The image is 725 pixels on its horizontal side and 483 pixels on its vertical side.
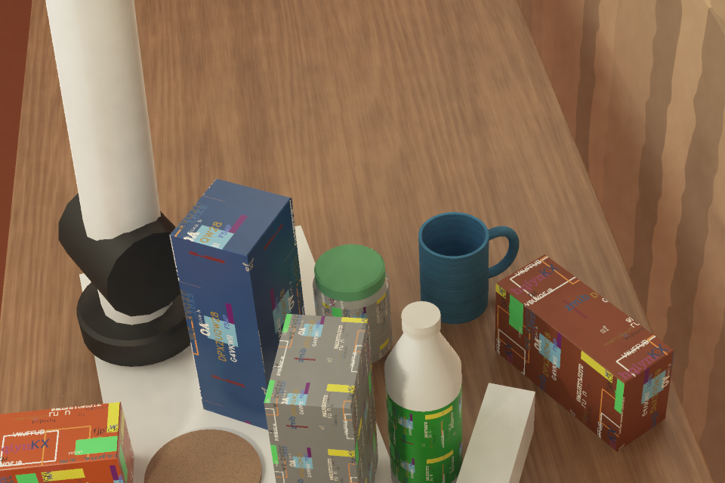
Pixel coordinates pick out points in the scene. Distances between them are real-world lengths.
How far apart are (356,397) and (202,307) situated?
0.600 ft

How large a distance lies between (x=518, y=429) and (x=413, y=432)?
0.325ft

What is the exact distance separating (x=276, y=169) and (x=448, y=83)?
0.247 metres

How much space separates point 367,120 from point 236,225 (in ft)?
1.587

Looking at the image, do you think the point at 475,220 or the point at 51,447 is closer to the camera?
the point at 51,447

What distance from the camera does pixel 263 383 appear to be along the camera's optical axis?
1187mm

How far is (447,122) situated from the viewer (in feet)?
5.115

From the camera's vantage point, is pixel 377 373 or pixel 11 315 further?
pixel 11 315

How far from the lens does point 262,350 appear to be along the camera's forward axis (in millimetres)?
1161

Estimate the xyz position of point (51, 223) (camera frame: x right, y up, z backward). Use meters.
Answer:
(-0.330, 0.020, -1.463)

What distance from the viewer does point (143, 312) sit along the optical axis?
4.133 ft

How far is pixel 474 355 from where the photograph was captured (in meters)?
1.285

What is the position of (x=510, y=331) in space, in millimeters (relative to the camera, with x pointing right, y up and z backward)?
(134, -82, -1248)

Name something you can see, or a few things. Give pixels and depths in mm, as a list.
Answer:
- mug [463, 273]: 1275 mm
- jar [356, 291]: 1215 mm

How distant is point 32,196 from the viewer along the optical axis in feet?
4.918

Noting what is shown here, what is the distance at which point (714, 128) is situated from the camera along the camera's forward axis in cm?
138.4

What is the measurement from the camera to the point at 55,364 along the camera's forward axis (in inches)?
51.39
